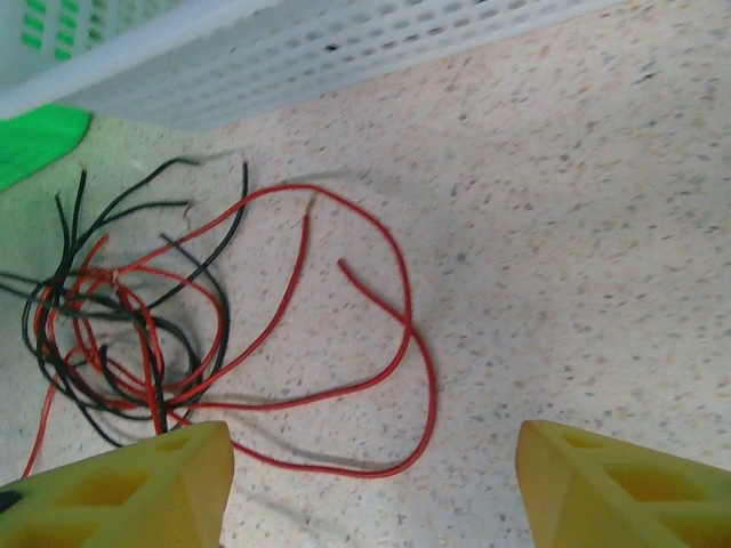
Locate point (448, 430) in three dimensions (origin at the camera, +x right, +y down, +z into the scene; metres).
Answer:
(0.034, 0.064, 0.187)

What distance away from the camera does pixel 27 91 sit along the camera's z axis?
18.4 centimetres

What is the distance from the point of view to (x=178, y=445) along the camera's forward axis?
79 millimetres

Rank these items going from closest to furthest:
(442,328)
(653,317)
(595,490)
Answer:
(595,490) < (653,317) < (442,328)

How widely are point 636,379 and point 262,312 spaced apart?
17.5cm

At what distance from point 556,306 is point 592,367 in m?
0.026

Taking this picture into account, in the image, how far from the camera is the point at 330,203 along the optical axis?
23.4cm

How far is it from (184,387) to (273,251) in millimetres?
92

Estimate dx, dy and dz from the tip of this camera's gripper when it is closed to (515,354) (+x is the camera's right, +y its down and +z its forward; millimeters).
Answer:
(59, -4, 87)

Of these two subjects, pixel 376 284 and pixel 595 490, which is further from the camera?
pixel 376 284

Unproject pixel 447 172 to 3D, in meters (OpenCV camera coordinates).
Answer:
(0.037, -0.049, 0.207)

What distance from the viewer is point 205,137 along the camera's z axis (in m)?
0.289

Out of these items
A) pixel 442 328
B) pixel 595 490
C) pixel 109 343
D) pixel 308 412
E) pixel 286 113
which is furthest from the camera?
pixel 109 343

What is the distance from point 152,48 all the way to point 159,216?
0.161 metres

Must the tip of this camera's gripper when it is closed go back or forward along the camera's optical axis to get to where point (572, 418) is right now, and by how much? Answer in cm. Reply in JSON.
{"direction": "forward", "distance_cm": 7.4}

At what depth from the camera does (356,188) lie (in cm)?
22.8

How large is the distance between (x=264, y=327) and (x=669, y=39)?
221 mm

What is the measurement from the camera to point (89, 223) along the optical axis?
1.080 feet

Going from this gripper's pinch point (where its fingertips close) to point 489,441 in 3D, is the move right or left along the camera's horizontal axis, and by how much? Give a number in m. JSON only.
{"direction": "right", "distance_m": 0.048}

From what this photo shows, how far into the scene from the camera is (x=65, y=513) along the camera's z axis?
5.9 cm

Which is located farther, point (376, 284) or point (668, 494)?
point (376, 284)

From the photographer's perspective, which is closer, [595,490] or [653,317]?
[595,490]

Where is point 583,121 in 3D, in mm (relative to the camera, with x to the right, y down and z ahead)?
(89, -65, 184)

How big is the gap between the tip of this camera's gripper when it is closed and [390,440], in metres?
0.111

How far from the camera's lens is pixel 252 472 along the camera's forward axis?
0.226m

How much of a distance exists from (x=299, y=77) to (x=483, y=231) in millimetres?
114

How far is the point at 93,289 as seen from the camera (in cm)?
29.0
